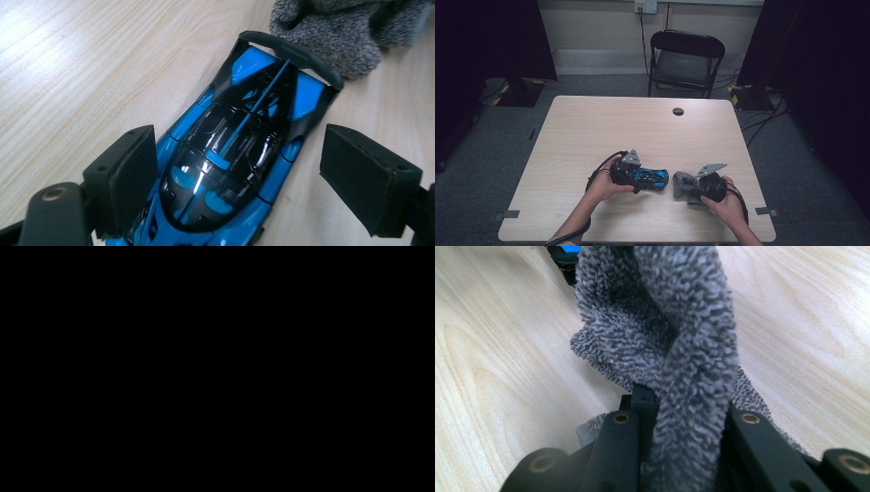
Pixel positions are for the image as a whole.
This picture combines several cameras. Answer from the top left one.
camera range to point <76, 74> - 16 centimeters
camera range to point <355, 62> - 15 centimeters
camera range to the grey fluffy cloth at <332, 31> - 15 centimeters
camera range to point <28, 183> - 12 centimeters
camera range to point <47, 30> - 17 centimeters
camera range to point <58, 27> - 18 centimeters
